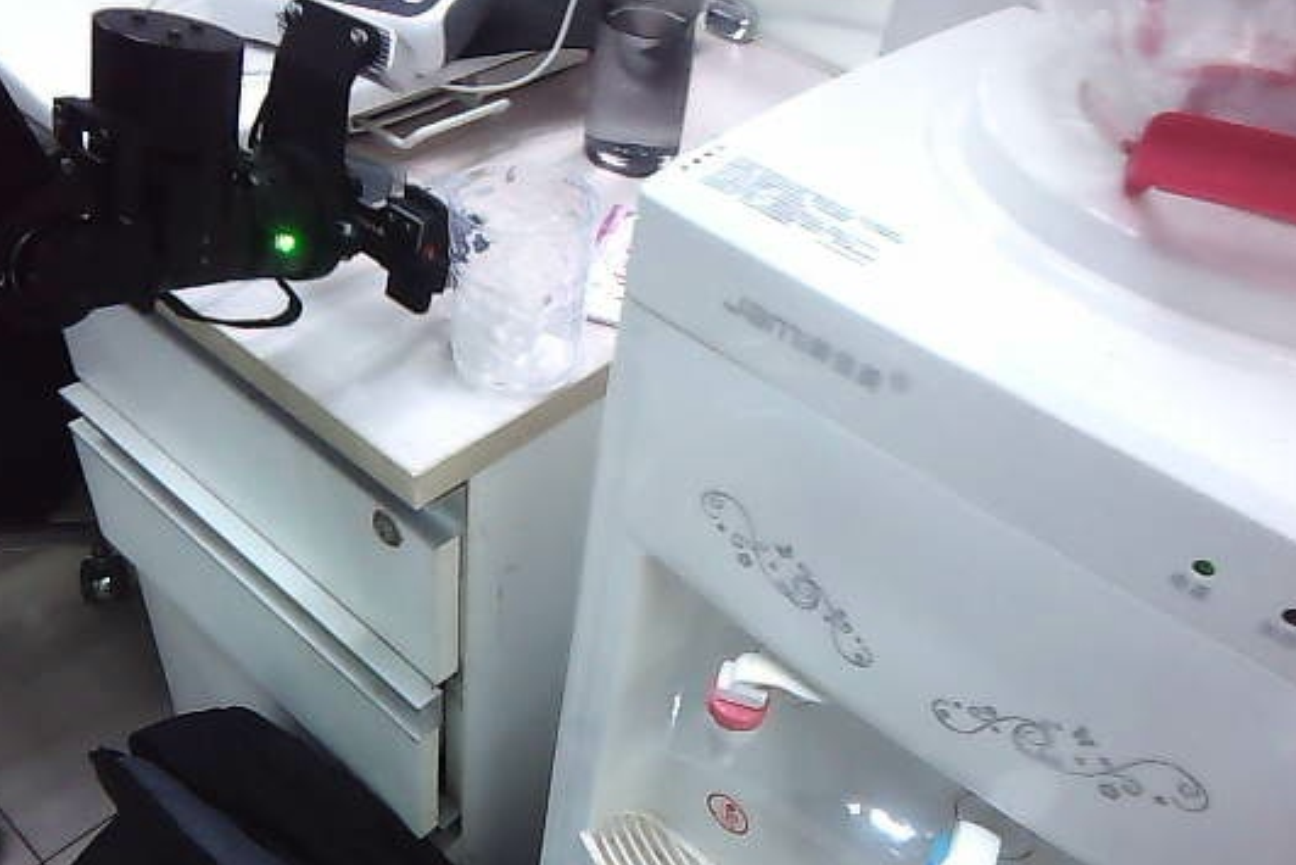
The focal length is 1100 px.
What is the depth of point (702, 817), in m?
0.608
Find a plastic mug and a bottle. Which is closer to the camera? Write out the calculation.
Plastic mug: pixel (522, 276), depth ≈ 56.6 cm
Bottle: pixel (644, 81), depth ≈ 76.0 cm
Compare the depths: 56.6 < 76.0
Closer: plastic mug
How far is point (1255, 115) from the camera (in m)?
0.298
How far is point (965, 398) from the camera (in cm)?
32.2
